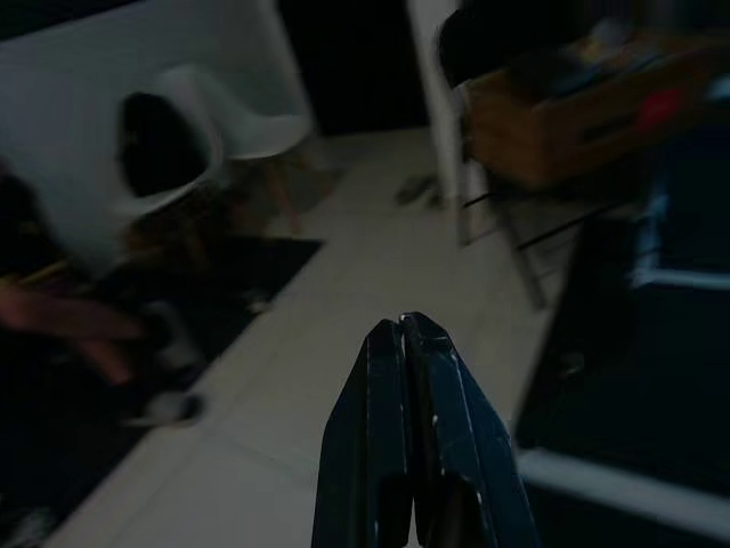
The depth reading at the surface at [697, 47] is 37 in.
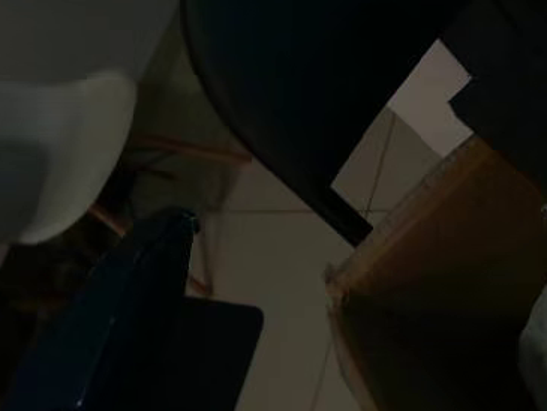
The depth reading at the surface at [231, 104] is 17 in.
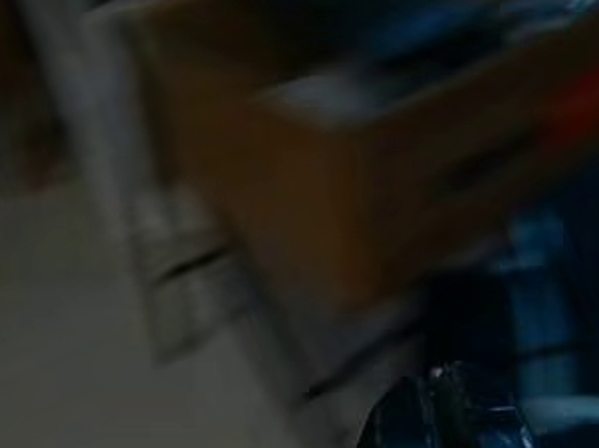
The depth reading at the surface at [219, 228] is 31 in.
